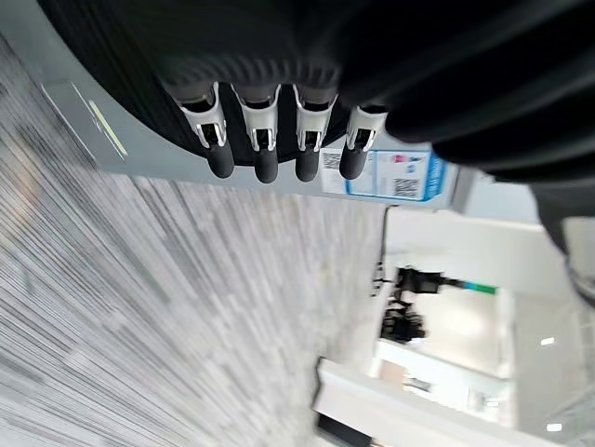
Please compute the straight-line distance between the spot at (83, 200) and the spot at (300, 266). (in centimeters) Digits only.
112.0
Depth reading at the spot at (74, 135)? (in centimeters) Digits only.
52.5
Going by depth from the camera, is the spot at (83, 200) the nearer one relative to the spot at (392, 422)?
Yep.
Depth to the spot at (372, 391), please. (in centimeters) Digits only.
230.5
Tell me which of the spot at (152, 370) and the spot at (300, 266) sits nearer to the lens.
spot at (152, 370)
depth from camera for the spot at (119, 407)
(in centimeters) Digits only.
73.1
